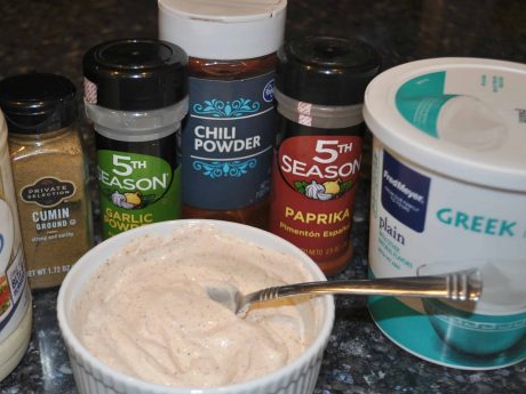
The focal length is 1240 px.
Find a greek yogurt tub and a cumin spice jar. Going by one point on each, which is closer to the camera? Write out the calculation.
Greek yogurt tub: pixel (464, 204), depth ≈ 56.2 cm
Cumin spice jar: pixel (46, 174), depth ≈ 63.1 cm
Comparison: 56.2 < 63.1
Closer: greek yogurt tub
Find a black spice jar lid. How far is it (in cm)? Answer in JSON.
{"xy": [135, 74], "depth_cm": 60.7}
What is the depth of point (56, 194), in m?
0.64
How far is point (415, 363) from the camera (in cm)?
62.5
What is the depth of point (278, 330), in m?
0.60
